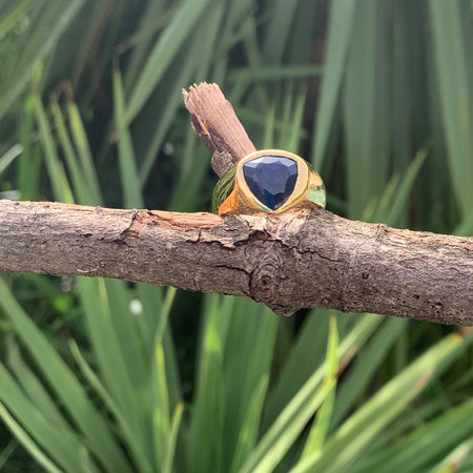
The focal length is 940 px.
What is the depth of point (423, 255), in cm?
15.4
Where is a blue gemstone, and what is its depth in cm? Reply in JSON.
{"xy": [271, 179], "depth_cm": 18.1}
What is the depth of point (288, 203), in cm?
17.8
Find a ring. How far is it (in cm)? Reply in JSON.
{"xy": [268, 185], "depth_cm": 18.0}
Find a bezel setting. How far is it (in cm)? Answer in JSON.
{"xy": [297, 187], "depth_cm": 18.0}
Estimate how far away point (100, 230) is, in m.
0.160
